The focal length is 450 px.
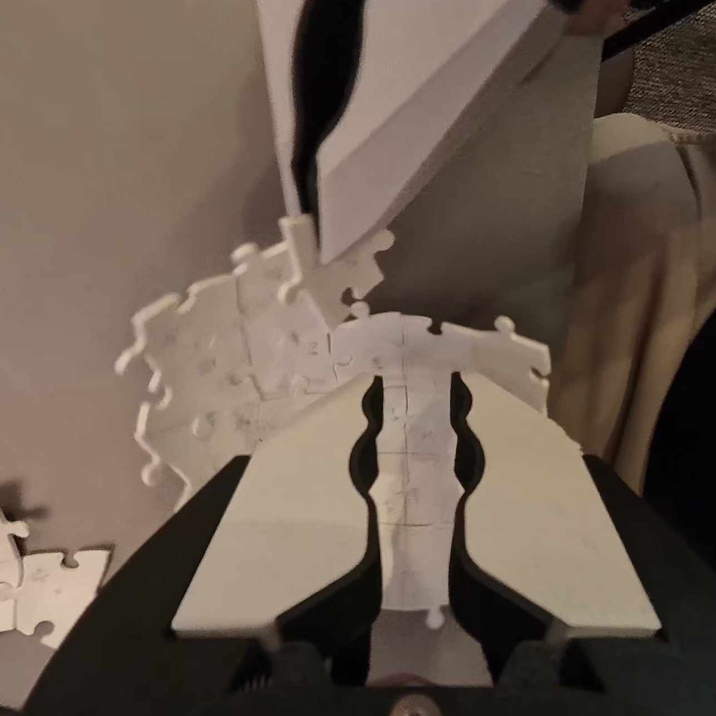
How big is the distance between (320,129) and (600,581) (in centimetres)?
9.5

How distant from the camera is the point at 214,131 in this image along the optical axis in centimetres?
15.0

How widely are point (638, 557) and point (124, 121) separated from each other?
0.168 meters

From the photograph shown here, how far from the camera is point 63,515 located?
164mm

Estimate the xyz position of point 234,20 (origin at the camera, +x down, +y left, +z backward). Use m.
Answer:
(-0.094, 0.033, -0.146)

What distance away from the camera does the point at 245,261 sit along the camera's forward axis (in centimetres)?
11.1

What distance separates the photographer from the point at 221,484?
0.088 m

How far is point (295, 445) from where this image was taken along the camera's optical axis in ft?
0.318

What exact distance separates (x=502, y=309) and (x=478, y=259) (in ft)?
0.070

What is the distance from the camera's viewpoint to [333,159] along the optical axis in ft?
0.290

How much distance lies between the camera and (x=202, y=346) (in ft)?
0.384

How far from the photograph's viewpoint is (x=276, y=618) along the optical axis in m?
0.061

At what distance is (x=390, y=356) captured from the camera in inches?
5.52

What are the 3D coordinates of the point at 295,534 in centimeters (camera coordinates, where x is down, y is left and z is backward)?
(3.0, 1.0, -7.5)

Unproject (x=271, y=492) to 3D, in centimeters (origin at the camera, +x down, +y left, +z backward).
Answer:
(2.6, 1.6, -8.4)
